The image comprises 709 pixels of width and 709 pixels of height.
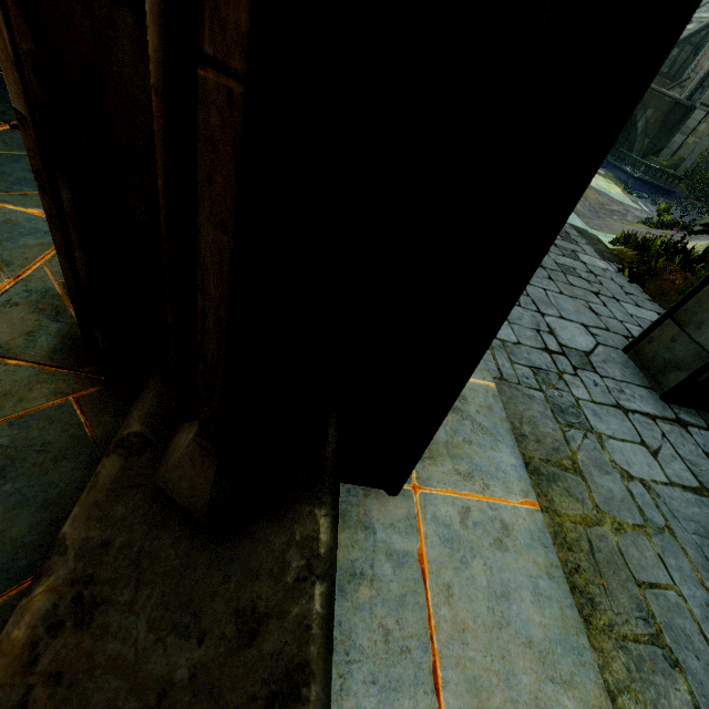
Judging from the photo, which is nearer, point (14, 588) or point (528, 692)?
point (14, 588)

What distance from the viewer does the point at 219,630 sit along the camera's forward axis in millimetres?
845

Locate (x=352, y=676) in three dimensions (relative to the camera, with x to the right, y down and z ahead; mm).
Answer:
(-7, 1397, 1539)

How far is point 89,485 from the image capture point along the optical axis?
0.98m

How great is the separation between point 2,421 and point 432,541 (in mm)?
2075

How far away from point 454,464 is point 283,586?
1.80 m

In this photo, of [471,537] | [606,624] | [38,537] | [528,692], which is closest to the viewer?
[38,537]

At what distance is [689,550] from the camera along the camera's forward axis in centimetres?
297

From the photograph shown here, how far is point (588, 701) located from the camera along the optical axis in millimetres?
1733

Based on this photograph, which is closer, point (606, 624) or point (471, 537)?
point (471, 537)

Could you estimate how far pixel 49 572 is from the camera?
830 mm

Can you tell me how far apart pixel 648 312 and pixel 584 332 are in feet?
8.46

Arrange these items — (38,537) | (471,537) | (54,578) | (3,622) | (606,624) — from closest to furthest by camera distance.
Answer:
(54,578), (3,622), (38,537), (471,537), (606,624)

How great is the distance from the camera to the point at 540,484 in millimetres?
2979

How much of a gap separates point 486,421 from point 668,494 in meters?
2.12

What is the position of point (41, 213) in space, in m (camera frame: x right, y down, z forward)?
(-1.93, -0.87, 2.19)

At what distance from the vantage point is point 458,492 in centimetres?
234

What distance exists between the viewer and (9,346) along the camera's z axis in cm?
152

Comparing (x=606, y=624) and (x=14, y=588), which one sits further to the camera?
(x=606, y=624)

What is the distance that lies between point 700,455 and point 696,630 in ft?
7.35

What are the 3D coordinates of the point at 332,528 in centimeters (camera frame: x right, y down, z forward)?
(-7, 54, 109)

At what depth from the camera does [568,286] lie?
6371 millimetres

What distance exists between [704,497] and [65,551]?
4.98 metres
